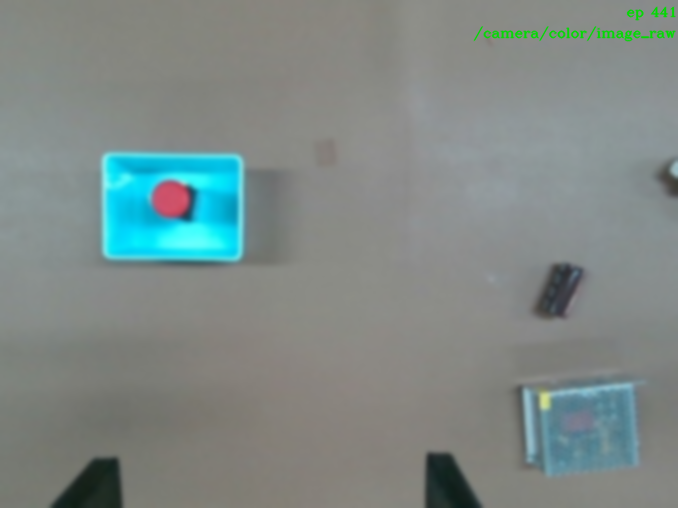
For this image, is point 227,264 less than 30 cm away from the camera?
No
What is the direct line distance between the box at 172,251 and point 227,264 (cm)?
6.4
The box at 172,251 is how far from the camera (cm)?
57.2
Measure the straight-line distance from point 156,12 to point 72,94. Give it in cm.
13.3
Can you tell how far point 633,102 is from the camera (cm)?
62.5
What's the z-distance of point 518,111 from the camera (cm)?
61.5
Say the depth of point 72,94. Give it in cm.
57.6
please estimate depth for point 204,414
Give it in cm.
59.8
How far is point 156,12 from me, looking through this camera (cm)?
58.1
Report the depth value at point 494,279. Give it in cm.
62.0
